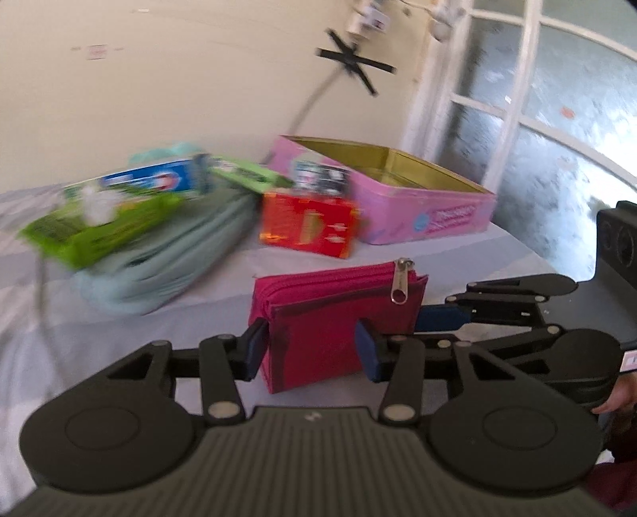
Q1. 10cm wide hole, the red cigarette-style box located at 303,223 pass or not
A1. Yes

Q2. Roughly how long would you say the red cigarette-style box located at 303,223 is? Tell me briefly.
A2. 8.8cm.

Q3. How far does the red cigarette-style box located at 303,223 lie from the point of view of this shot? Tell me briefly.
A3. It's roughly 27.5cm from the lens.

